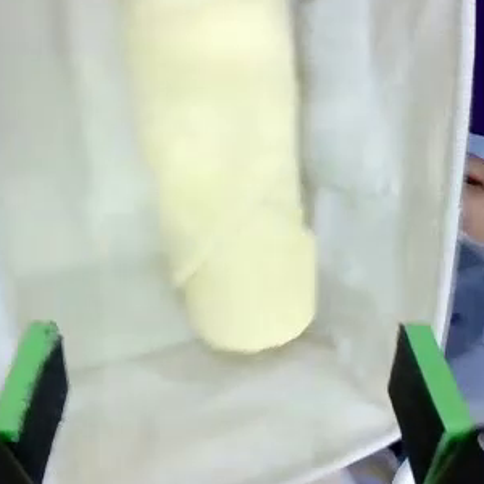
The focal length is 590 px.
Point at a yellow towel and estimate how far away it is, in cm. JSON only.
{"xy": [223, 137], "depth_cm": 26.8}
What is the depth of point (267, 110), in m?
0.271
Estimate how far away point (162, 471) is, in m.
0.281
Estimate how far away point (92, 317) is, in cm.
33.7
